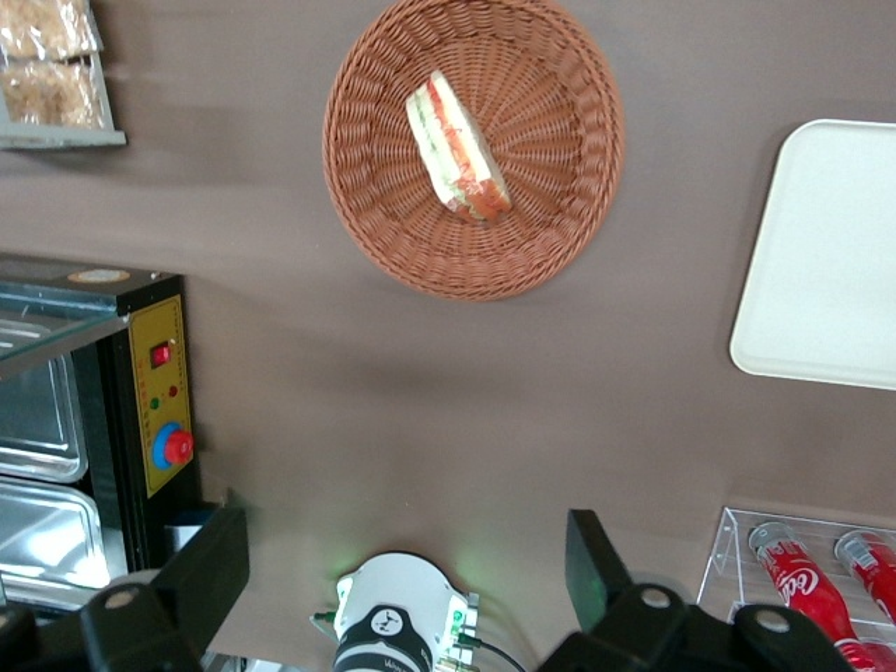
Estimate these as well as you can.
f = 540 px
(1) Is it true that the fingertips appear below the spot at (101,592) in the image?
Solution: no
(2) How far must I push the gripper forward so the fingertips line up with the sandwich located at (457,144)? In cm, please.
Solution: 34.9
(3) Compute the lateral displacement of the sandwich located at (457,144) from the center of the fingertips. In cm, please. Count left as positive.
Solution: -1.9
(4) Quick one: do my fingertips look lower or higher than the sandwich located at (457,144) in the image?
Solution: lower
